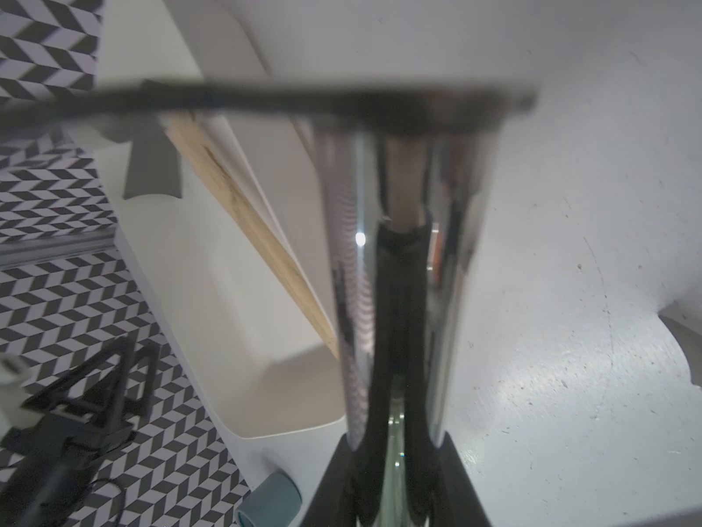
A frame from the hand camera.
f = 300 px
What's the distance from my viewpoint to the spot at pixel <204, 323>? Use cm. A rough figure will do.
36 cm

Is the spot at pixel <661, 347> more in the foreground than the spot at pixel <327, 40>?
yes

Compute the norm of the vector from the spot at pixel <204, 323> to the spot at pixel <635, 260>. Use cm. A rough figure will do.
40 cm

Compute the norm of the vector from the spot at pixel <685, 207> to the spot at pixel <327, 40>. Use cm. A rough figure will do.
25 cm

Find the distance between the spot at pixel <685, 207> and the camera. Use cm. A rough figure will do.
14 cm

What depth does the camera see the spot at pixel <92, 449> at? Use cm. A rough figure will do.
28 cm

Depth of the spot at pixel <348, 437> from the viewer? Use cm. A rough figure will do.
9 cm

